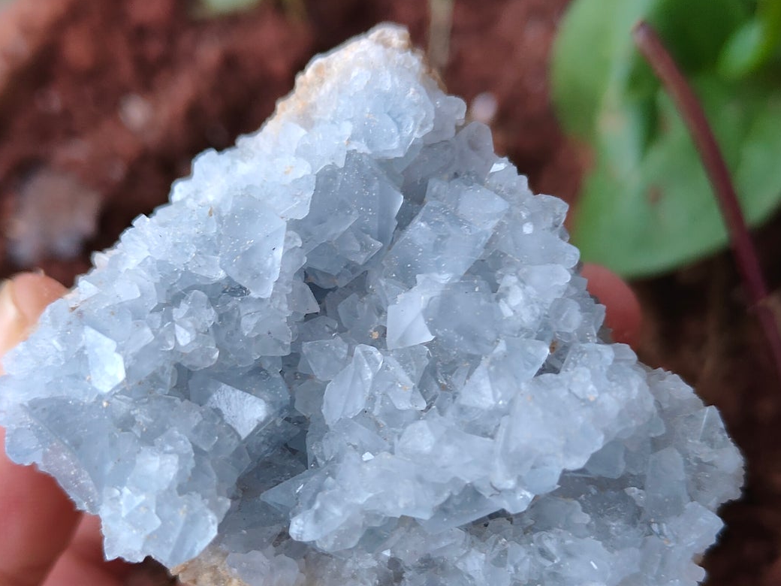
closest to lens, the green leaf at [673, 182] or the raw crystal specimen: the raw crystal specimen
